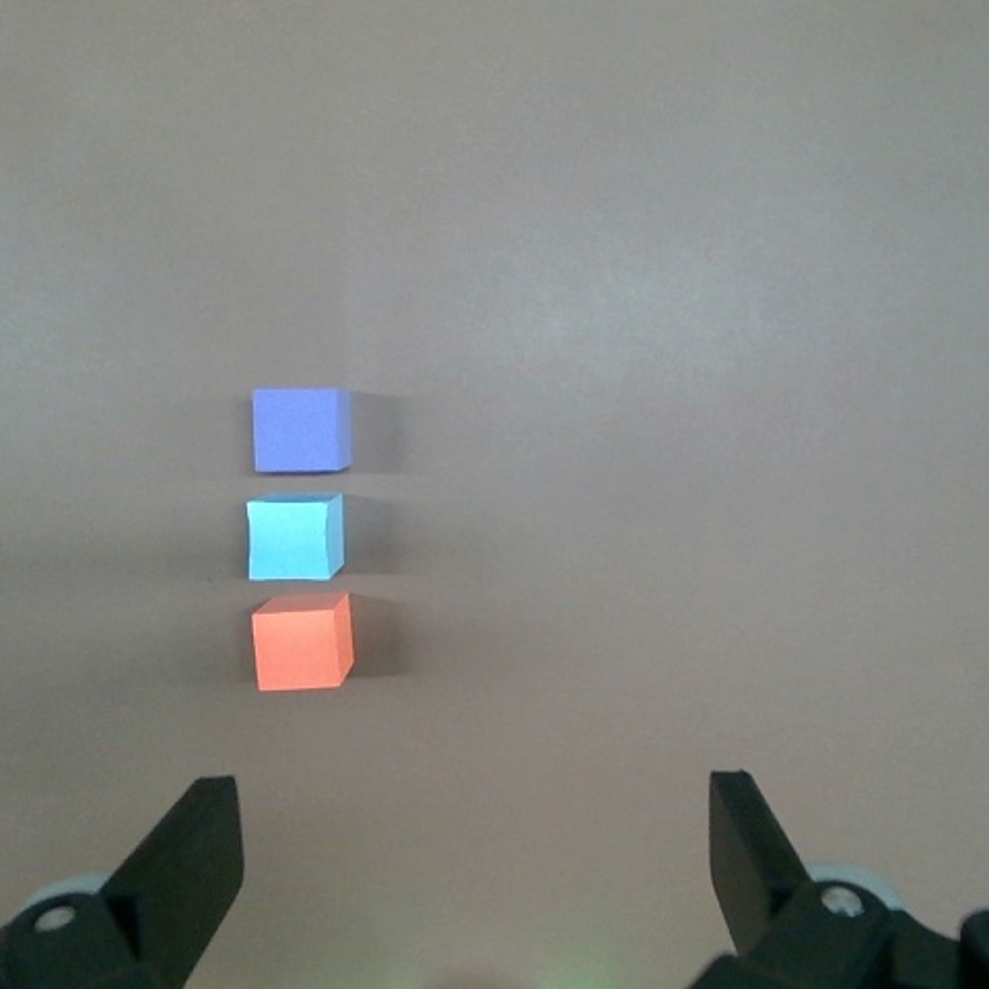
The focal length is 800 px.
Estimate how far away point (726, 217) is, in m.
0.629
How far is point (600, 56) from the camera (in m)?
0.611
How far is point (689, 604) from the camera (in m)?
0.667
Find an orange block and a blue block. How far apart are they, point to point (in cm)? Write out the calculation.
Orange block: pixel (301, 629), depth ≈ 59.9 cm
Blue block: pixel (297, 530), depth ≈ 58.6 cm
Offset across the image ≈ 7.5 cm
Depth offset = 59.9 − 58.6 = 1.3 cm
Total distance = √(offset across the image² + depth offset²) = √(7.5² + 1.3²) = 7.6 cm
